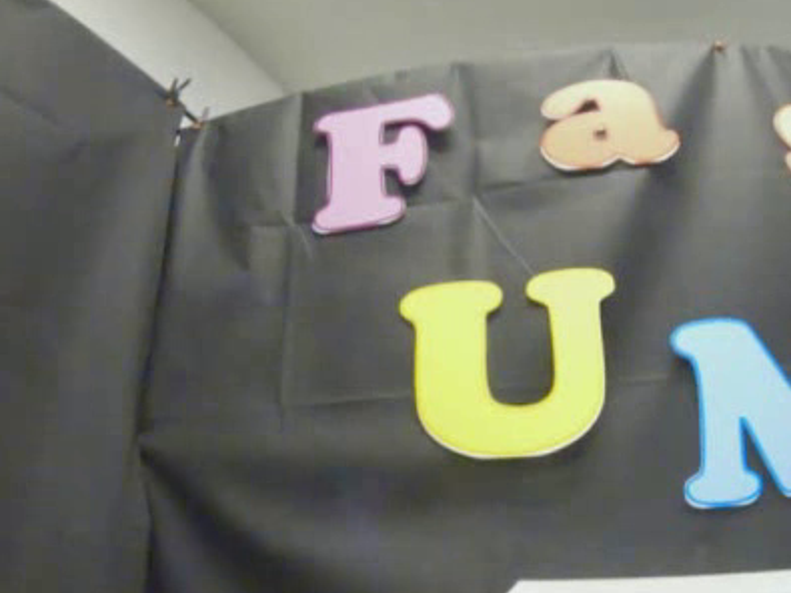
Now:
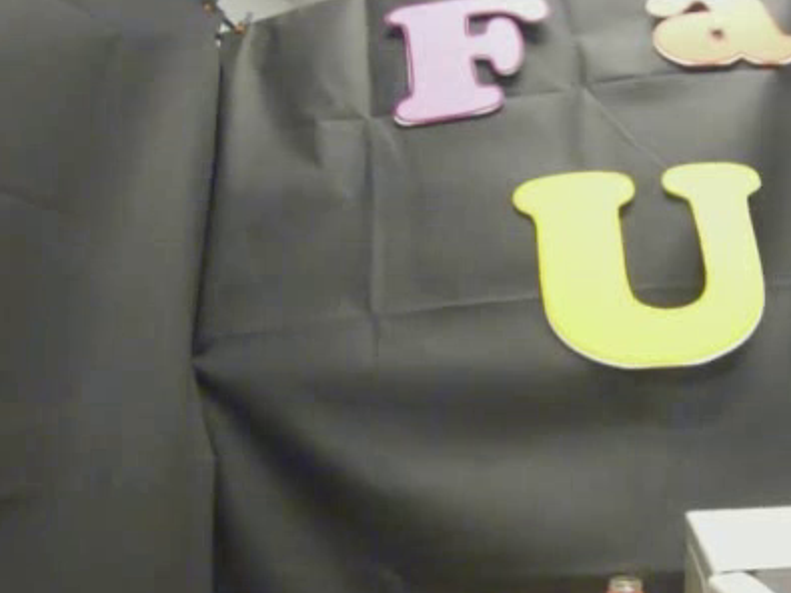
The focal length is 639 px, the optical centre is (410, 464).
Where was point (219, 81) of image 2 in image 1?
[173, 181]
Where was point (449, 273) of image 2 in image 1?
[345, 371]
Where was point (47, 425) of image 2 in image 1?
[12, 491]
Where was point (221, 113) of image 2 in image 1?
[172, 212]
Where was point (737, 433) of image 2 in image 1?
[583, 512]
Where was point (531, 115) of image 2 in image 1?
[427, 223]
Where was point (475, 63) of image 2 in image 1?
[384, 172]
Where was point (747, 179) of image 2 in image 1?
[603, 284]
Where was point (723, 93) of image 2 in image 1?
[598, 195]
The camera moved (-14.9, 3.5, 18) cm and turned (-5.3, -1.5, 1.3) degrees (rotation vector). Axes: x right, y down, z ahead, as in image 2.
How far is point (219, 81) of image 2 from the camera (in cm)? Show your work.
Same point in image 1: (173, 181)
Lens distortion: too large to triangulate
Depth ≈ 104.9 cm
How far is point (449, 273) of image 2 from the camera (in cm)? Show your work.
Same point in image 1: (345, 371)
Lens distortion: too large to triangulate
Depth ≈ 87.7 cm
